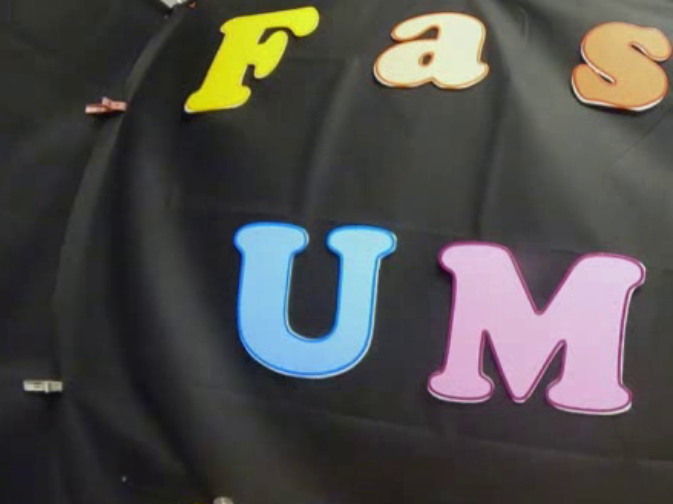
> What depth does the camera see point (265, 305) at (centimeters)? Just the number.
98.5
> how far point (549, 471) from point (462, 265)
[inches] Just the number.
17.4
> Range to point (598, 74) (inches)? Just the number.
33.5
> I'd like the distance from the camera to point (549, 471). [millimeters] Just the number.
718
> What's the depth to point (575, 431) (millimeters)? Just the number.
719
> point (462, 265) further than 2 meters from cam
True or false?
false
